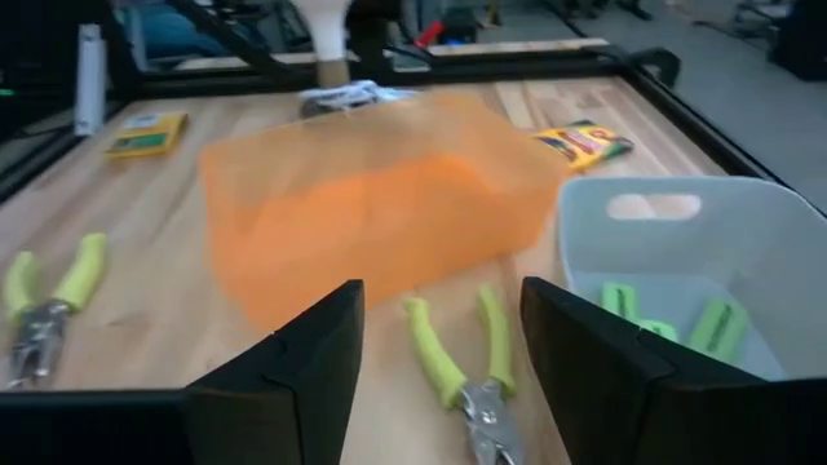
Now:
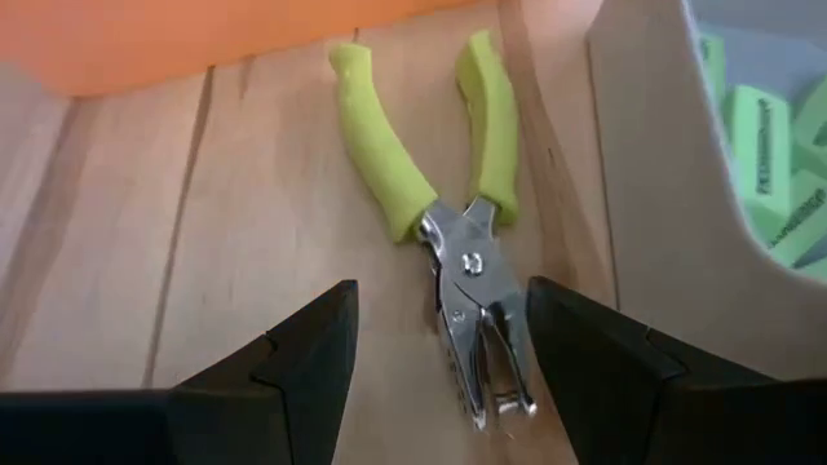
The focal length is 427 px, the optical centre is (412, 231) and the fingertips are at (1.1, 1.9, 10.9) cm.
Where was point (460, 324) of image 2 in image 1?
[484, 450]
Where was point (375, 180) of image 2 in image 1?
[431, 372]
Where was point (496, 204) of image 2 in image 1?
[501, 382]
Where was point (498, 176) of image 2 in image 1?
[500, 365]
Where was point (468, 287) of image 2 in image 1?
[487, 431]
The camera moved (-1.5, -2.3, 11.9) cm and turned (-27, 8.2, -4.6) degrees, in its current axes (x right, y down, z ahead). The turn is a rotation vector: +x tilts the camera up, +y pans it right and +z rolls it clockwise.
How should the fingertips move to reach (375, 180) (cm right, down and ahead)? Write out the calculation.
In image 1: (431, 372)
Lens distortion: small, but there's too little parallax to triangulate reliably
Depth by eye ≈ 13.9 cm
Right of the camera = (x - centre x) × depth / focal length = (375 - 412) × 13.9 / 427 = -1.2 cm
Down from the camera = (y - centre y) × depth / focal length = (180 - 231) × 13.9 / 427 = -1.7 cm
From the fingertips = (right, down, depth) - fingertips = (-1.2, -1.7, 13.9) - (1.1, 1.9, 10.9) = (-2.3, -3.6, 3.0) cm
Between the fingers? no
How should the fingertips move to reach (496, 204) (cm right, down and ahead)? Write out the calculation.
In image 1: (501, 382)
Lens distortion: small
Without the rotation = (501, 382) rotated by (27, -8.2, 4.6) degrees = (431, 177)
Disparity in x = 431 - 496 = -65 px
Pixels from centre = 431 - 412 = 19 px
Depth = (focal length × move right - pixels from centre × move ahead) / disparity = (427 × (-1.5) - 19 × 11.9) / (-65) = (-640.5 - 226.1) / (-65) = -866.6 / (-65) = 13.3 cm
Right of the camera = (x - centre x) × depth / focal length = (496 - 412) × 13.3 / 427 = 2.6 cm
Down from the camera = (y - centre y) × depth / focal length = (204 - 231) × 13.3 / 427 = -0.8 cm
From the fingertips = (right, down, depth) - fingertips = (2.6, -0.8, 13.3) - (1.1, 1.9, 10.9) = (1.5, -2.7, 2.4) cm
Between the fingers? no
